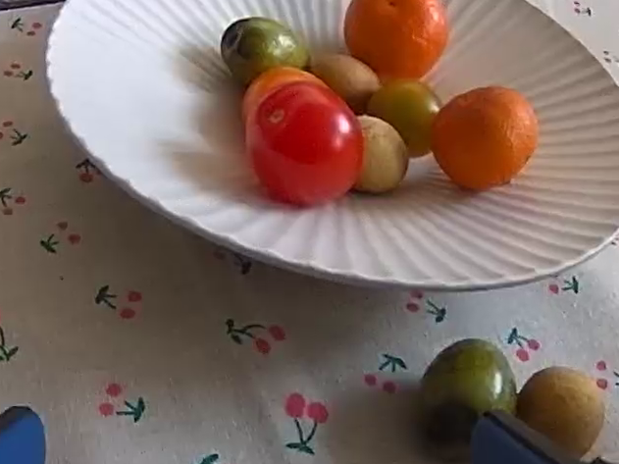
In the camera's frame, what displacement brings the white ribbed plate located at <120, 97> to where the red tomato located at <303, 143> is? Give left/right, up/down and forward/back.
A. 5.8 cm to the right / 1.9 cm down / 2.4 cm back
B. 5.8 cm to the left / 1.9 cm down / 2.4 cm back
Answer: A.
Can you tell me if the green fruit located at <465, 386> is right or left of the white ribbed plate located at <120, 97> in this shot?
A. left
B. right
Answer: B.
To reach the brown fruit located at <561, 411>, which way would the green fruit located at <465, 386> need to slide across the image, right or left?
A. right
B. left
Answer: A.
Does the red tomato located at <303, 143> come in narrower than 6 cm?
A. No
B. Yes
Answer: B.
